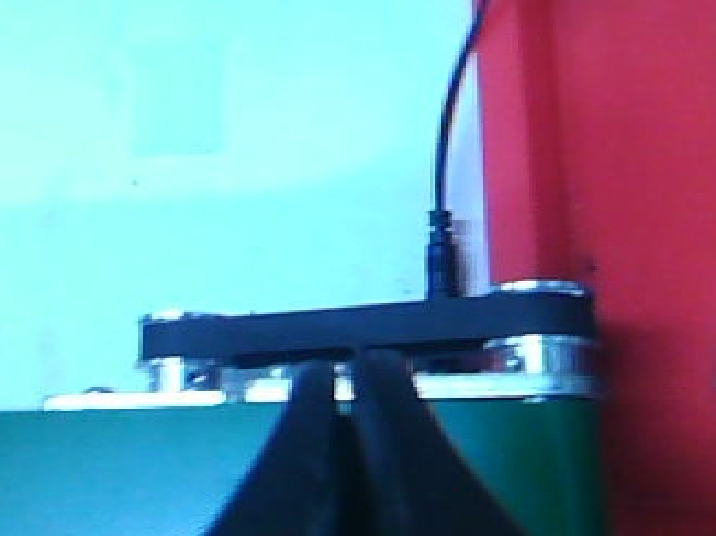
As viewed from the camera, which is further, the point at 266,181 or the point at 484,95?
the point at 266,181

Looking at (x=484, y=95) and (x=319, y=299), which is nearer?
(x=484, y=95)

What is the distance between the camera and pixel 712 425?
298mm

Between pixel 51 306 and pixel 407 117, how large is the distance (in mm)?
125

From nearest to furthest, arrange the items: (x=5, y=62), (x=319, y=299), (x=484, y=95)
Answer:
1. (x=484, y=95)
2. (x=319, y=299)
3. (x=5, y=62)

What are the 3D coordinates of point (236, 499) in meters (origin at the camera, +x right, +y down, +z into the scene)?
(-0.010, 0.018, 0.090)

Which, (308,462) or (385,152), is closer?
(308,462)

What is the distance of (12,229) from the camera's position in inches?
13.67

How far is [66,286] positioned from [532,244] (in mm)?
147

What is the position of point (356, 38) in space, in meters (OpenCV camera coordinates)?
(0.000, -0.075, 0.346)

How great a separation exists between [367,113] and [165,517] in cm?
14.6

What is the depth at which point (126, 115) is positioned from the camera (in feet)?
1.154

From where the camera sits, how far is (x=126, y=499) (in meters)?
0.248

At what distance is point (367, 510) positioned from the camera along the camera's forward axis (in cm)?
9.6

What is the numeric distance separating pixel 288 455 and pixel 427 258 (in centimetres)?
22.0

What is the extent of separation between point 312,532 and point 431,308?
0.169 meters

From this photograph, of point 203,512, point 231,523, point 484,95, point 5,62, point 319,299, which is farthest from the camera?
point 5,62

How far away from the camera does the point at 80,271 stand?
340 millimetres

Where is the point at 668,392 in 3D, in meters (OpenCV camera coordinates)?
(0.084, 0.033, 0.302)

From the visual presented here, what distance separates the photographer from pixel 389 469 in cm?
9.3

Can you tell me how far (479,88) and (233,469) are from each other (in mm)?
127

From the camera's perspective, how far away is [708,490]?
29.4 centimetres

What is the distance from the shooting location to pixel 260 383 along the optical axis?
0.830 ft
